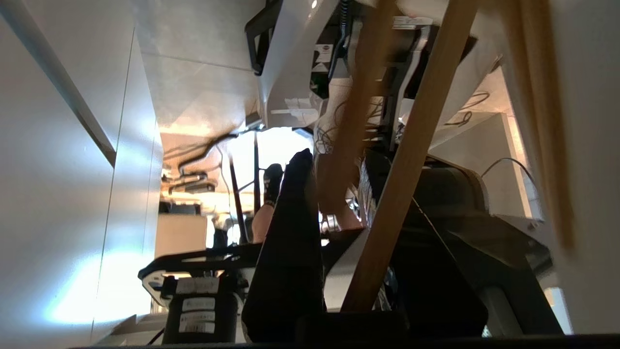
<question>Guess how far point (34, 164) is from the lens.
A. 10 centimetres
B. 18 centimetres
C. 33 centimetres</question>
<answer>C</answer>
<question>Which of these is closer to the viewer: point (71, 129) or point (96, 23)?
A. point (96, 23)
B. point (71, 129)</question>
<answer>B</answer>
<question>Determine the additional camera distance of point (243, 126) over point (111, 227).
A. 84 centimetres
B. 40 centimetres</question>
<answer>A</answer>
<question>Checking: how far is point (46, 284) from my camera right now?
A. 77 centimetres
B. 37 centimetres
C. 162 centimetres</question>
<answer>B</answer>
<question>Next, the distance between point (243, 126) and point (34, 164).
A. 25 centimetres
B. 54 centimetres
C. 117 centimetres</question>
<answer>C</answer>
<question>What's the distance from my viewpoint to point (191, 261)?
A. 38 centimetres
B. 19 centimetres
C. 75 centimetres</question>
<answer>A</answer>
